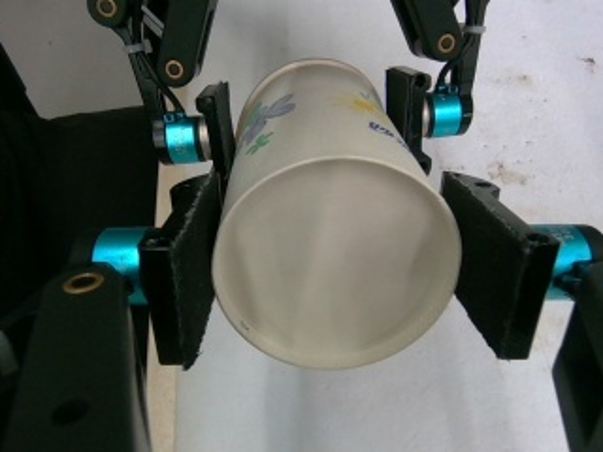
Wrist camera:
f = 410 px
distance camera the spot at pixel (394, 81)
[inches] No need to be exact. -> Looks like 5 inches.
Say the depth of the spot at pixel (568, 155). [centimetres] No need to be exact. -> Maybe 23 centimetres.
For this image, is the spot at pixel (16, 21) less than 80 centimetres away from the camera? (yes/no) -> No.
